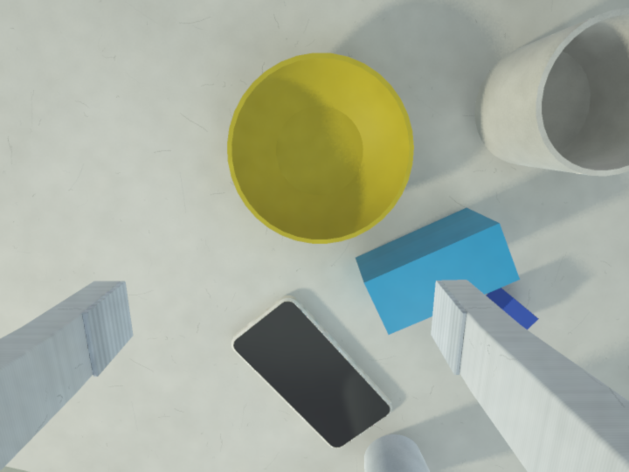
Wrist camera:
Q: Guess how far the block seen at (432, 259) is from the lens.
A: 247mm.
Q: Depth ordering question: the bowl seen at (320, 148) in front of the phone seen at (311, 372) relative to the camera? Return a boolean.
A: True
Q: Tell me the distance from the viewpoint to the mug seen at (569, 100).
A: 271mm.
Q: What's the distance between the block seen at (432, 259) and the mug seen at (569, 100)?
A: 153mm.
